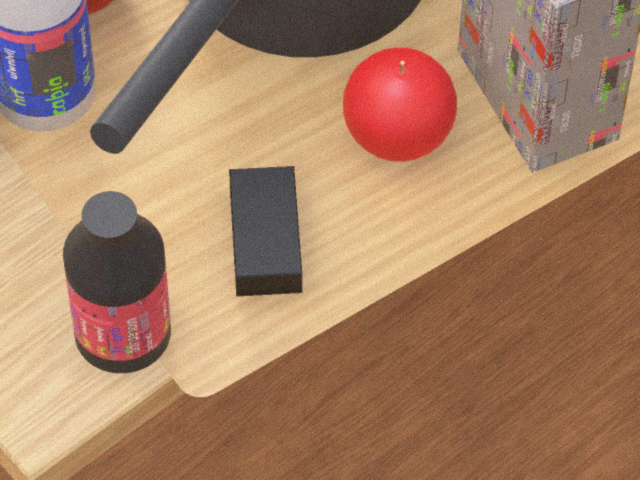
<question>Which is farther out, pixel (612,321) or pixel (491,25)?</question>
<answer>Pixel (612,321) is more distant.</answer>
<question>Which is farther out, pixel (605,177) or the box at (265,231)?</question>
<answer>Pixel (605,177) is more distant.</answer>
<question>Which is farther out, the bottle at (117,285) or pixel (530,411)?</question>
<answer>Pixel (530,411) is more distant.</answer>
